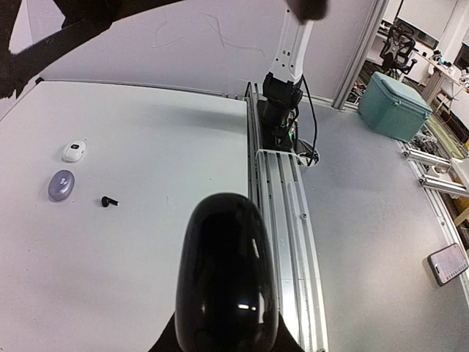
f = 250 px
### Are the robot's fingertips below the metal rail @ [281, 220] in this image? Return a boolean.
true

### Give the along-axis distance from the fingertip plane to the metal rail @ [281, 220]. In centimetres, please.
30.0

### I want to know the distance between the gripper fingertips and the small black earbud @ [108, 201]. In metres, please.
0.379

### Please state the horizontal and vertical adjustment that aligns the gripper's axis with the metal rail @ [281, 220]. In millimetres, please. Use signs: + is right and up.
98, -181

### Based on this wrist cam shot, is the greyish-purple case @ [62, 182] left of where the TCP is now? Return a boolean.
true

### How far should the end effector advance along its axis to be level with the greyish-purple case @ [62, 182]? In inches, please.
11.1

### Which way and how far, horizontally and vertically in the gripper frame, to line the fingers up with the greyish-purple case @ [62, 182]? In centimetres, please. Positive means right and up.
-30.4, -9.7

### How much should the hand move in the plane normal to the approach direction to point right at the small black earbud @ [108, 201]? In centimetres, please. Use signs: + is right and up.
-21.2, -13.4

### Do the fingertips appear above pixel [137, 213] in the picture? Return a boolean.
false

